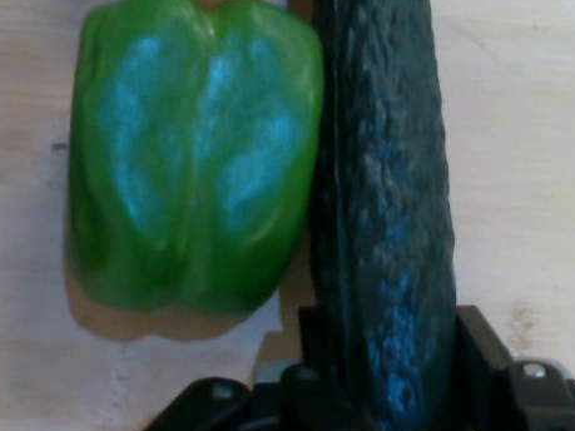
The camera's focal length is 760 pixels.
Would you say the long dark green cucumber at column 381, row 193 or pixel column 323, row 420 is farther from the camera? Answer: The long dark green cucumber at column 381, row 193
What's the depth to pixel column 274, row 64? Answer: ~184 millimeters
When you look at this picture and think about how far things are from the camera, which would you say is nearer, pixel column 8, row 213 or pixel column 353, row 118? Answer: Pixel column 353, row 118
